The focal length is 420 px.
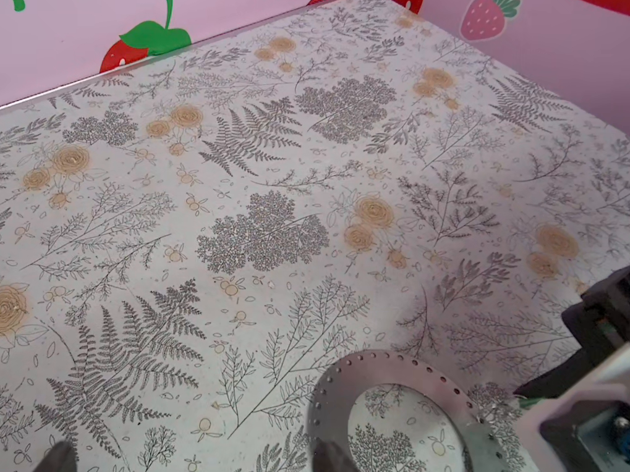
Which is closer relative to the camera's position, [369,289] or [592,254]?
[369,289]

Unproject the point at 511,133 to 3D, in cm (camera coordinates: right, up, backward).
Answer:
(23.3, 12.2, -60.9)

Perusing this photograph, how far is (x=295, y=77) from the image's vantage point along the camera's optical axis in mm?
578

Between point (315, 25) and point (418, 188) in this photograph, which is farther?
point (315, 25)

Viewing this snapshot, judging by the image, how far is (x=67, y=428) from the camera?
0.263 meters

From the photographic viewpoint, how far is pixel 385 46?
678 mm

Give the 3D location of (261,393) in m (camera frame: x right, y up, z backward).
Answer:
(-0.043, -0.114, -0.323)

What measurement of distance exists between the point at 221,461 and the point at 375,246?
9.32 inches

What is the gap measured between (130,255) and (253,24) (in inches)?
18.12

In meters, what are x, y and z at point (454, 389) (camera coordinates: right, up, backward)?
(0.103, -0.113, -0.375)

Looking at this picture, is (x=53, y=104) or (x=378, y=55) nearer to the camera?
(x=53, y=104)

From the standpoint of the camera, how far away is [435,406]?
0.362m

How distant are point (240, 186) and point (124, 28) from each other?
28.0 centimetres

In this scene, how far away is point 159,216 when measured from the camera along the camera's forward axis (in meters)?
0.387

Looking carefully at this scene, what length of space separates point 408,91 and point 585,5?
0.873 feet

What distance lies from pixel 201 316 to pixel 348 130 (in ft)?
0.983

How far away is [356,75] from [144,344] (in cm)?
45.7

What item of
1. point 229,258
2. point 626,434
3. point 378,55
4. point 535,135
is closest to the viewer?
point 626,434

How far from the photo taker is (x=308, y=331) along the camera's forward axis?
1.197 feet

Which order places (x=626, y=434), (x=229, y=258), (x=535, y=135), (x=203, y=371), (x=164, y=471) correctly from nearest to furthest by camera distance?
1. (x=626, y=434)
2. (x=164, y=471)
3. (x=203, y=371)
4. (x=229, y=258)
5. (x=535, y=135)

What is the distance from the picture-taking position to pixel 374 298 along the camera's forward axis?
0.404 metres

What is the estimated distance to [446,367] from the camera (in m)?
0.385

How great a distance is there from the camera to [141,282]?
1.123 ft
